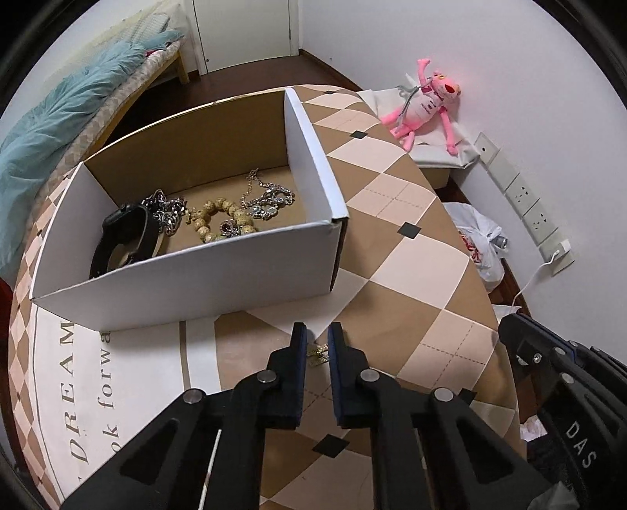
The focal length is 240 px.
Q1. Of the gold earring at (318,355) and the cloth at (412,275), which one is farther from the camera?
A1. the cloth

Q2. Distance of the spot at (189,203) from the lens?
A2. approximately 17 centimetres

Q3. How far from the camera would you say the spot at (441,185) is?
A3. approximately 67 centimetres

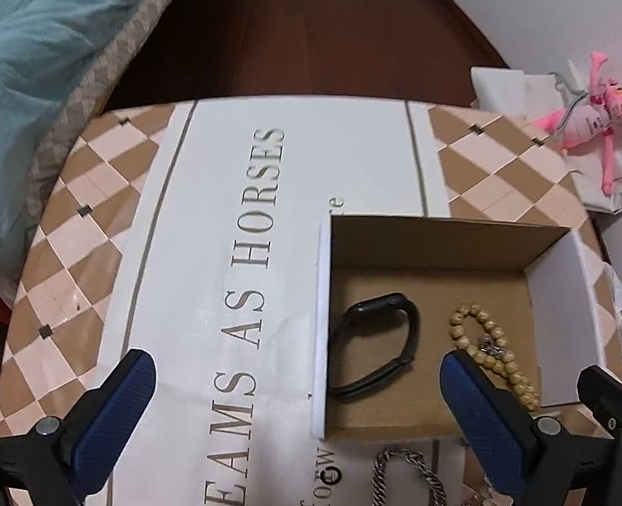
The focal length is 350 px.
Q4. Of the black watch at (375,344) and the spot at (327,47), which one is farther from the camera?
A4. the spot at (327,47)

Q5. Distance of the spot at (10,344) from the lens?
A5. approximately 22 centimetres

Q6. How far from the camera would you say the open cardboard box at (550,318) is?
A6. approximately 21 centimetres

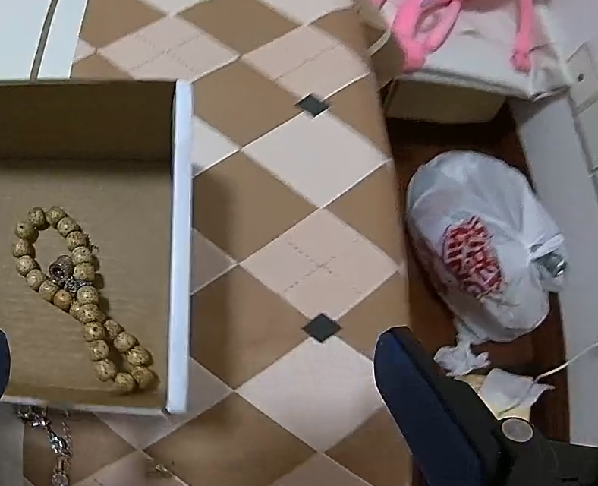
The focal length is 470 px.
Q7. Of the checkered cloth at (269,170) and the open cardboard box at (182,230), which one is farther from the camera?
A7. the checkered cloth

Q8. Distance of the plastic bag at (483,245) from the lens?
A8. approximately 57 centimetres

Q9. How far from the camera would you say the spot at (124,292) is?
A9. approximately 20 centimetres

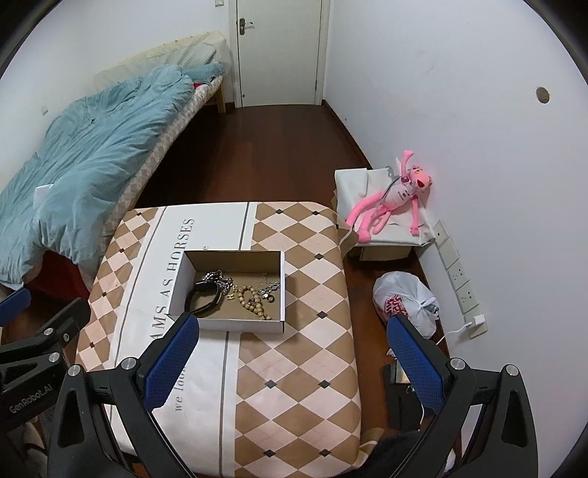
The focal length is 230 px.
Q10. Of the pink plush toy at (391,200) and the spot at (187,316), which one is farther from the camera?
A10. the pink plush toy at (391,200)

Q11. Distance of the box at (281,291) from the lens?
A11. approximately 33 centimetres

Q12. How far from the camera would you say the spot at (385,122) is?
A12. approximately 99 centimetres

